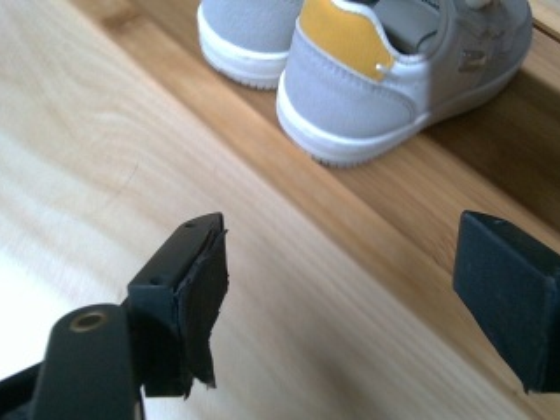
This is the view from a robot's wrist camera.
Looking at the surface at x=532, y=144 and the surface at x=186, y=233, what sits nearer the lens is the surface at x=186, y=233.
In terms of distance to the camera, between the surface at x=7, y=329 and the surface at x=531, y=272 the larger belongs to the surface at x=7, y=329.
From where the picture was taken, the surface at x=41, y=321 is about 151 millimeters away.
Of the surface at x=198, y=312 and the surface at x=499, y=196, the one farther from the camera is the surface at x=499, y=196.
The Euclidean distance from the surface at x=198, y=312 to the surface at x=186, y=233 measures 20 millimeters.
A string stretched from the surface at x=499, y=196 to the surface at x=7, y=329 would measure 219 millimeters.
